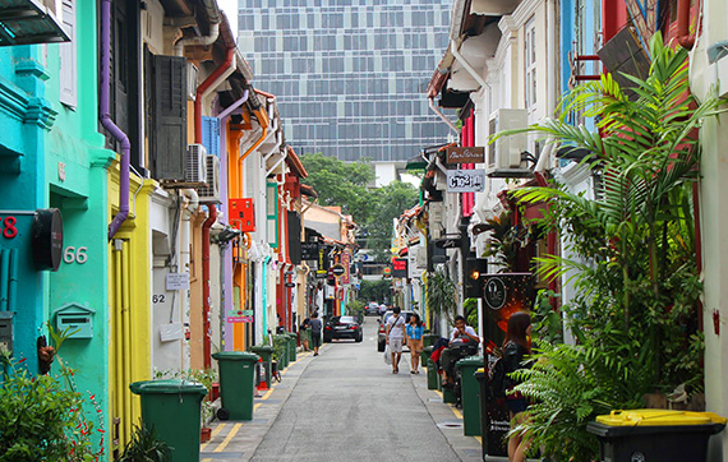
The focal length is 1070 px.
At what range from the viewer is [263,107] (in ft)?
83.8

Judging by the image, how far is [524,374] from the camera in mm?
7918

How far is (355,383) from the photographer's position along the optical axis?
26112 millimetres

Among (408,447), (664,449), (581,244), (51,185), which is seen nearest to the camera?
(664,449)

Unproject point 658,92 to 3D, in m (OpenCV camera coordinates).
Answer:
(1.95, -0.92, 7.19)

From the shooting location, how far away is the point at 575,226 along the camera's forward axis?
774 centimetres

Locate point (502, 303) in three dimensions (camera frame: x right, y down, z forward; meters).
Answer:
(1.69, 0.88, 13.14)

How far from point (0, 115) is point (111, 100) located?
425 centimetres

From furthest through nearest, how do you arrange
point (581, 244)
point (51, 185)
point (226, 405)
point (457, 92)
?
point (457, 92) → point (226, 405) → point (51, 185) → point (581, 244)

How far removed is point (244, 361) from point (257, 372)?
6881 millimetres

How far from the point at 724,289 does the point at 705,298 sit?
0.91 feet

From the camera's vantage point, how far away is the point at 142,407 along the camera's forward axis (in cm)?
1098

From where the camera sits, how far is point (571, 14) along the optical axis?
13.6 meters

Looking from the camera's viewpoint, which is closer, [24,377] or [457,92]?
[24,377]

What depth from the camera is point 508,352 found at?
1142 cm

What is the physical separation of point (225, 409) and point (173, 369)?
2.20 meters

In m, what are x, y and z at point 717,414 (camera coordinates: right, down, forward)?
(2.17, 1.13, 6.64)

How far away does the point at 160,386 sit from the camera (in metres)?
10.9

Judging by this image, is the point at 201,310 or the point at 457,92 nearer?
the point at 201,310

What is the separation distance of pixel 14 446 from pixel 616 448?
3.73 metres

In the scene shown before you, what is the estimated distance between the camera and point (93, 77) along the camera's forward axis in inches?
429

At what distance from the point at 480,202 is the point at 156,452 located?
12817 millimetres
